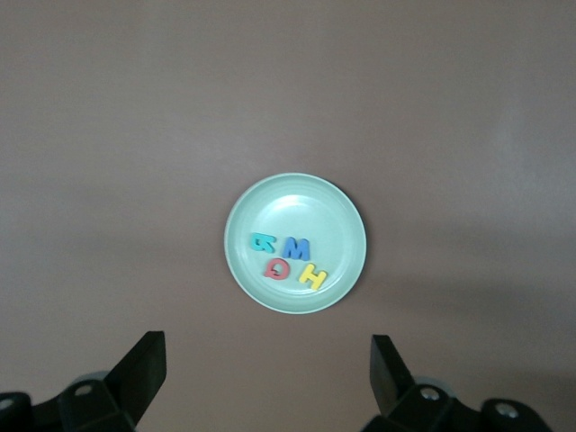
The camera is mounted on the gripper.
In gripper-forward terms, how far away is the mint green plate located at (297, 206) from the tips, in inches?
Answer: 13.6 inches
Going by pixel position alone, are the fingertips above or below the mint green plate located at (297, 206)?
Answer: below
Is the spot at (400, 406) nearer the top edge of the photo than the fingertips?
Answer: no
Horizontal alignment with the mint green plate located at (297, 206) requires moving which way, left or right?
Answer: right
